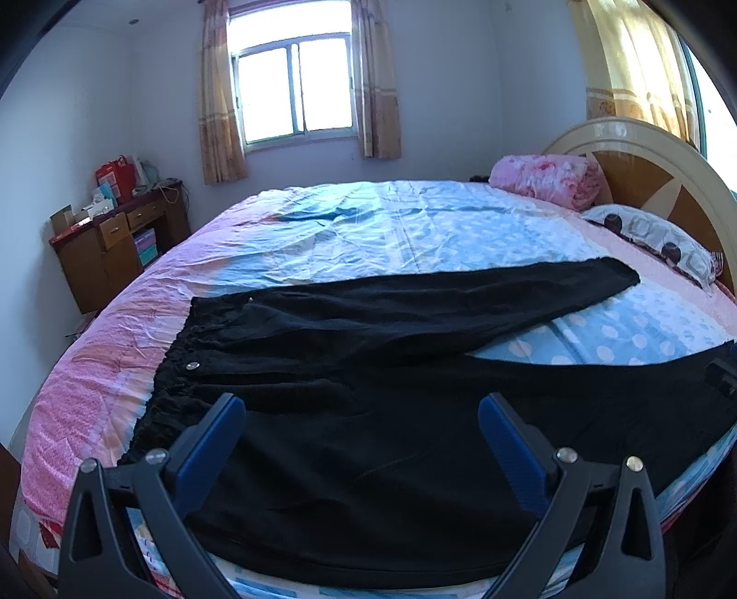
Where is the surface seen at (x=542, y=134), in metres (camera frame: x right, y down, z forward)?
(1.280, -1.265, 1.348)

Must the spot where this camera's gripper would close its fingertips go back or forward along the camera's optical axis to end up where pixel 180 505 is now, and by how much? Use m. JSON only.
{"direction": "back", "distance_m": 0.078}

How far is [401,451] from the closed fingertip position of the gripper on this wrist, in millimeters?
104

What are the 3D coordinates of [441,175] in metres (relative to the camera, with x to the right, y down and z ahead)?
(0.692, -1.176, 2.088)

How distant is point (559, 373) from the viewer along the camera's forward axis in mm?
233

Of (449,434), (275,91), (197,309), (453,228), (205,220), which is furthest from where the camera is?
(205,220)

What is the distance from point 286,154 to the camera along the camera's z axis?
1949 millimetres

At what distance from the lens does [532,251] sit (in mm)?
514

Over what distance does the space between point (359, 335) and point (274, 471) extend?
0.531 ft

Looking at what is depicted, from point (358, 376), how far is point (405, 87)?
2.369 meters

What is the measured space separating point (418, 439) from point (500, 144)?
2642 mm

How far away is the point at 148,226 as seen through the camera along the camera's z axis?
1.611m

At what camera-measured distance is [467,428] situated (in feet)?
0.686

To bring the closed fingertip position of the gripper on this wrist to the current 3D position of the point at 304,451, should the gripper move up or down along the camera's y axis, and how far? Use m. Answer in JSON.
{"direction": "down", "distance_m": 0.073}

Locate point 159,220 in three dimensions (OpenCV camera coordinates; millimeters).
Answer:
(-1583, -747, 1724)

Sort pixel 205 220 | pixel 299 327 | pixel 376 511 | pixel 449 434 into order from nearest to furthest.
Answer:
pixel 376 511
pixel 449 434
pixel 299 327
pixel 205 220

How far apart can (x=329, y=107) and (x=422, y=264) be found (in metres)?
2.134

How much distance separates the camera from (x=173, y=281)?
1.471ft

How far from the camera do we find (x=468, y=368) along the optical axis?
263mm

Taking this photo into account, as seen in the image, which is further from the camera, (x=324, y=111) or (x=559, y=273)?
(x=324, y=111)

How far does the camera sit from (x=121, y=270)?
127.0 centimetres

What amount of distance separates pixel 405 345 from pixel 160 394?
0.900 ft

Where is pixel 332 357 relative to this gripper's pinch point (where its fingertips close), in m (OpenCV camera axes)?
(-0.027, 0.008, 0.153)

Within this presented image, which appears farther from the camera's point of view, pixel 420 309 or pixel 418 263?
pixel 418 263

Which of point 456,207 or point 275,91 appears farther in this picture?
point 275,91

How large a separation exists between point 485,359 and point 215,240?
2.086ft

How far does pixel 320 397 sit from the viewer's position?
248 mm
